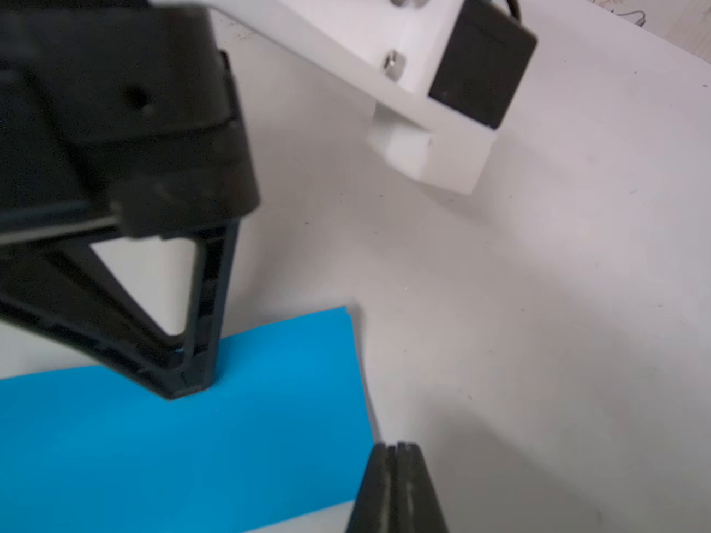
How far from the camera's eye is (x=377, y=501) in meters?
0.07

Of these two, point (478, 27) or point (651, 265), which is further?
point (651, 265)

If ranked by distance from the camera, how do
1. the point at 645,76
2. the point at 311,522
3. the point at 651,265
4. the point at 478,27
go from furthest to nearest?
the point at 645,76
the point at 651,265
the point at 311,522
the point at 478,27

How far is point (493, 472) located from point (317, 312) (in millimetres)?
83

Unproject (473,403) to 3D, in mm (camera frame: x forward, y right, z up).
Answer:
(135, 45, -48)

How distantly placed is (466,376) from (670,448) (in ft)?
0.26

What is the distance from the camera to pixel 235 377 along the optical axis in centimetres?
13.8

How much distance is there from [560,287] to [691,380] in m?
0.06

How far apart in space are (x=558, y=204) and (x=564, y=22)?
0.655 feet

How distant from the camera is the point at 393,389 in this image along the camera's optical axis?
137 millimetres

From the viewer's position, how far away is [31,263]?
0.279 ft

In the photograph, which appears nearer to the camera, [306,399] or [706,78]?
[306,399]

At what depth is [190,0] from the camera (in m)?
0.06

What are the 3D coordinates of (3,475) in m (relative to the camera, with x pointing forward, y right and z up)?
(0.124, -0.107, -0.059)

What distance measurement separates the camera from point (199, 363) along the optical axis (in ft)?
0.41

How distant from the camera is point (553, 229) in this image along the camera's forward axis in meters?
0.18

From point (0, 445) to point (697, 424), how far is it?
9.63 inches

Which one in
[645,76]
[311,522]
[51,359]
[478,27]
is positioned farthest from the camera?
[645,76]

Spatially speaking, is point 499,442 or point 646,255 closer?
point 499,442

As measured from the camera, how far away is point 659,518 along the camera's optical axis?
4.67 inches

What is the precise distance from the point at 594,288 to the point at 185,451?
0.18 m

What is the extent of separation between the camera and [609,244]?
0.17 meters

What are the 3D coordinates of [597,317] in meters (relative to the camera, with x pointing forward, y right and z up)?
(0.154, 0.108, -0.021)
